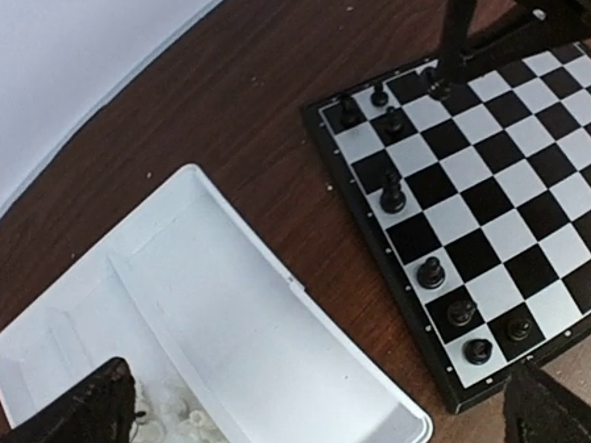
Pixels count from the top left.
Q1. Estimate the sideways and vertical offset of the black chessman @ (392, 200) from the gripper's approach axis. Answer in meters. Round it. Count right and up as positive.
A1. (0.05, -0.07)

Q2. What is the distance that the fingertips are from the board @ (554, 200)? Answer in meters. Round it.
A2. 0.28

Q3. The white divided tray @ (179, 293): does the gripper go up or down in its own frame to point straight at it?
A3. down

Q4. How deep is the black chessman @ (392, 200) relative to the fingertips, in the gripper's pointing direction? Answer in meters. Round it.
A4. 0.22

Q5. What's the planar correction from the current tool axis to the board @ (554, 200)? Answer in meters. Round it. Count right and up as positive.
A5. (0.18, -0.06)

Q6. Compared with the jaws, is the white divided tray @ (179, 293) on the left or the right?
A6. left

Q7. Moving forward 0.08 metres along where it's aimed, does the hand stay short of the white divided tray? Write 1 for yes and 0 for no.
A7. 1

